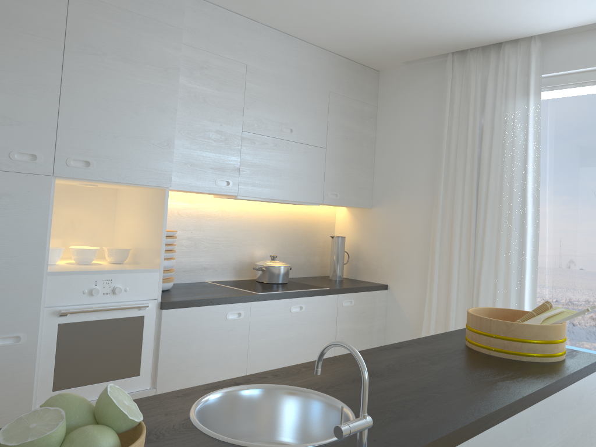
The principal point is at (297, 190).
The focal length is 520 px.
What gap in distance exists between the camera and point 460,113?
3.70 m

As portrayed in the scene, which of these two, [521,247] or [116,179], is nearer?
[116,179]

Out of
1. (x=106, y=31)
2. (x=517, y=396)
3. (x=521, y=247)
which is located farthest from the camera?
(x=521, y=247)

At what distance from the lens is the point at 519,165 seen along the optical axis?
337 centimetres

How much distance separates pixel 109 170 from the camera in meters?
2.48

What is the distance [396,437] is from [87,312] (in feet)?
5.68

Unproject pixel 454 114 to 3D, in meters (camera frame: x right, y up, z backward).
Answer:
(1.13, 0.56, -3.73)

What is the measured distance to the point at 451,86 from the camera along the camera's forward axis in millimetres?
3773

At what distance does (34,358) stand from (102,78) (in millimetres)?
1302

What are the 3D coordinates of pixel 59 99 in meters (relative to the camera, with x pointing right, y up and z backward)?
(-1.07, 0.41, -2.32)

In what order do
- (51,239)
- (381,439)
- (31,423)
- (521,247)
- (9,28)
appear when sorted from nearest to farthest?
(31,423) → (381,439) → (9,28) → (51,239) → (521,247)

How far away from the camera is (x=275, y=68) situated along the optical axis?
3.50 meters

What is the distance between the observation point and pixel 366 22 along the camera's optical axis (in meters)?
3.28

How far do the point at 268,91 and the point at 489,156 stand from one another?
1.56m

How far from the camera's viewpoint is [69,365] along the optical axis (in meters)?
2.37

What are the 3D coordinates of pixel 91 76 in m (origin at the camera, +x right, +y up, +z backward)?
(-0.97, 0.54, -2.42)

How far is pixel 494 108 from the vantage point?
11.6 ft

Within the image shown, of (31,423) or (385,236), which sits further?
(385,236)

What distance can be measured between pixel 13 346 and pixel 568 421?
219 centimetres

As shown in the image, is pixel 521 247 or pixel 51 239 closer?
pixel 51 239

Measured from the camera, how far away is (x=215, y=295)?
118 inches

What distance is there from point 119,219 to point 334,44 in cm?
193

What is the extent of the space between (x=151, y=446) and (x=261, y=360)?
2184 mm
